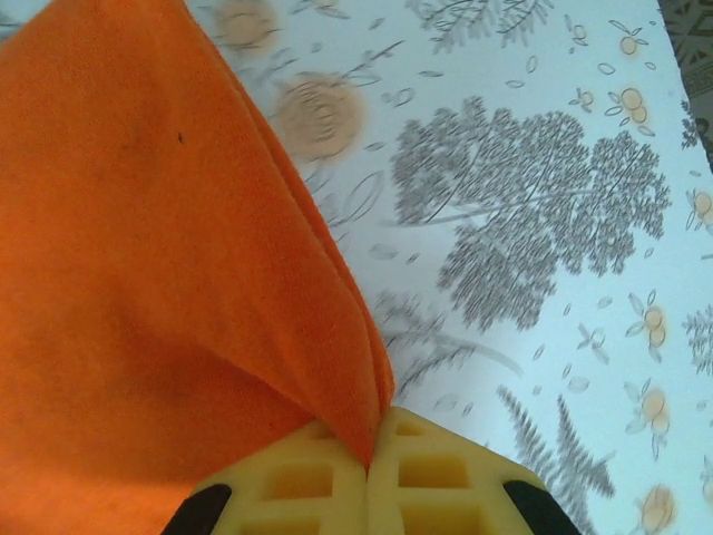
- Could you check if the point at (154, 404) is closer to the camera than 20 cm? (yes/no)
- Yes
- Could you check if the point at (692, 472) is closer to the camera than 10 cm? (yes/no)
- No
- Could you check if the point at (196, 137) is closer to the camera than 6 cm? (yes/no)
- No
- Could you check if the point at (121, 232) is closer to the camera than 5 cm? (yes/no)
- No
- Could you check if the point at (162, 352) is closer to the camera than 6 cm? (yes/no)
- No
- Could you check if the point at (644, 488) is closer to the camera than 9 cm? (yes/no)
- No
